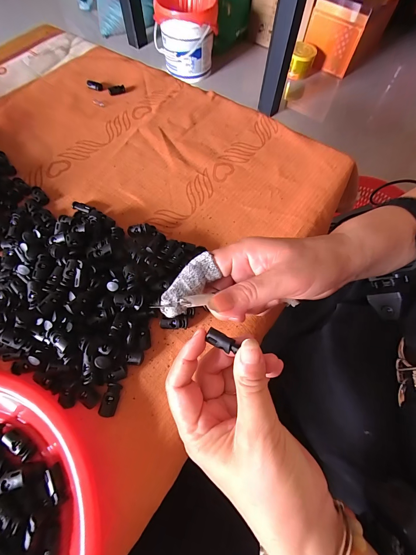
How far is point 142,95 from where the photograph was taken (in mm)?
424

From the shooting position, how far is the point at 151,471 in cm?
21.7

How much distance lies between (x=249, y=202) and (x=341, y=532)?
30.8 cm

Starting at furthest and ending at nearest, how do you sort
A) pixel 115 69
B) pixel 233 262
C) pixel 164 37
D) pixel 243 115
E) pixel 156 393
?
pixel 164 37 > pixel 115 69 > pixel 243 115 > pixel 156 393 > pixel 233 262

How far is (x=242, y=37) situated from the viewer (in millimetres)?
1373

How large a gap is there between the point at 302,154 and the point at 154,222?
238 mm

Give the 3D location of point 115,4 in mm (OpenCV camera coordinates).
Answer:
(-461, -1356, 1276)

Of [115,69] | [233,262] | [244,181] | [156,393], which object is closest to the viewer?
[233,262]

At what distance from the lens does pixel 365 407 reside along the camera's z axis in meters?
0.239

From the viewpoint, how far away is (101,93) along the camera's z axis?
1.382 feet

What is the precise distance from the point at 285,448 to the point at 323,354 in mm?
175

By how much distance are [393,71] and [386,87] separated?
8.6 cm

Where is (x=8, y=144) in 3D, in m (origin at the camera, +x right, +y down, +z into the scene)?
(-0.286, -0.190, 0.367)

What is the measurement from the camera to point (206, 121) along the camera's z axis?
15.68 inches

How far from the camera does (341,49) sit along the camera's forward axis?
1263mm

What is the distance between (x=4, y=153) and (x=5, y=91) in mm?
166

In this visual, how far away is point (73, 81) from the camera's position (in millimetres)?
436

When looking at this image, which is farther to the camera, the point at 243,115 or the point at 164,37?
the point at 164,37

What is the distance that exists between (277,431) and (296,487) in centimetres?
2.7

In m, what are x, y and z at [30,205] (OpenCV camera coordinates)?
(-0.219, -0.089, 0.317)

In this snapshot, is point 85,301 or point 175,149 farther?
point 175,149

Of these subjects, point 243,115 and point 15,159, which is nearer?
point 15,159

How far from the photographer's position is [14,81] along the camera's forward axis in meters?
0.437
